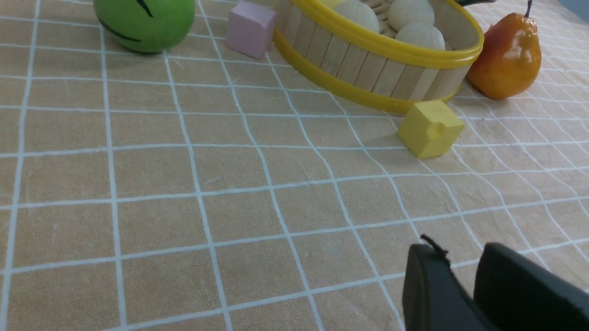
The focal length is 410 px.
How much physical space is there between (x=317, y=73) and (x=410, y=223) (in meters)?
0.165

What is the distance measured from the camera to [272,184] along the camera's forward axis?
28.3 cm

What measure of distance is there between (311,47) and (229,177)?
0.539 ft

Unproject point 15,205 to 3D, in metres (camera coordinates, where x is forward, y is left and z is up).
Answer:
(0.217, 0.146, -0.018)

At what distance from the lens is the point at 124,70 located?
0.319m

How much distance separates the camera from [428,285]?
0.307 feet

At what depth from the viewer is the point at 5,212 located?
0.698ft

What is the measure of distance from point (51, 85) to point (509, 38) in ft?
1.379

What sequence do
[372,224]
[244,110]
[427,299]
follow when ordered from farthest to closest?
[244,110] > [372,224] > [427,299]

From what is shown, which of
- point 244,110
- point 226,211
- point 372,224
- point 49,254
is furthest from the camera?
point 244,110

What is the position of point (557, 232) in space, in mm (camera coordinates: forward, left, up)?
(338, -212, -50)

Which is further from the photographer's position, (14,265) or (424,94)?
(424,94)

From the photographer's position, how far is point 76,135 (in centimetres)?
26.0

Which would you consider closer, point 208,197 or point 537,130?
point 208,197

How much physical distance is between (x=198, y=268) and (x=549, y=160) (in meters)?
0.362

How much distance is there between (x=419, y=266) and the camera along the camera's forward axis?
10.1cm

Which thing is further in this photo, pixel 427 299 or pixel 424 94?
pixel 424 94

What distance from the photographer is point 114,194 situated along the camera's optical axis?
0.240 metres

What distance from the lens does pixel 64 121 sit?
26.5 cm

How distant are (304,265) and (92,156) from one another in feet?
0.471

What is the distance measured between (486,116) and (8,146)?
419mm

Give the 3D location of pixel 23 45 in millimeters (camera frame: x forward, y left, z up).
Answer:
(303, 199, 91)

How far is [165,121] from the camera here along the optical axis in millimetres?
293
